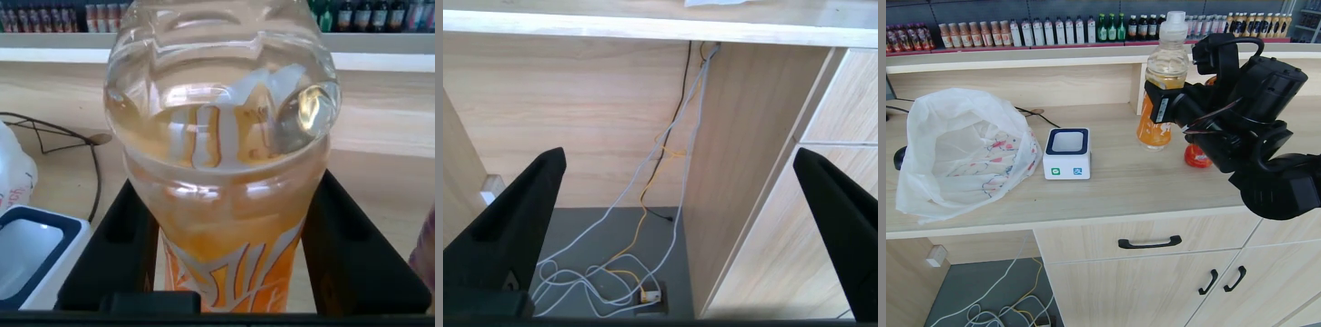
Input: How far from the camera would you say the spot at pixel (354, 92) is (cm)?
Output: Roughly 43.5 centimeters from the viewpoint.
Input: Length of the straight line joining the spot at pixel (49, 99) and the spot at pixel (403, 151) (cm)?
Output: Roughly 64.8 centimeters.
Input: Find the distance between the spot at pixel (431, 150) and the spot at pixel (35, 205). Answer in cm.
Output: Straight line: 58.5 centimeters.
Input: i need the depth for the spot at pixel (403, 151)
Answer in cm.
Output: Looks like 47.3 centimeters.
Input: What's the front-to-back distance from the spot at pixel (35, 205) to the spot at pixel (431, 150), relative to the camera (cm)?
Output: It's 6.5 centimeters farther away.
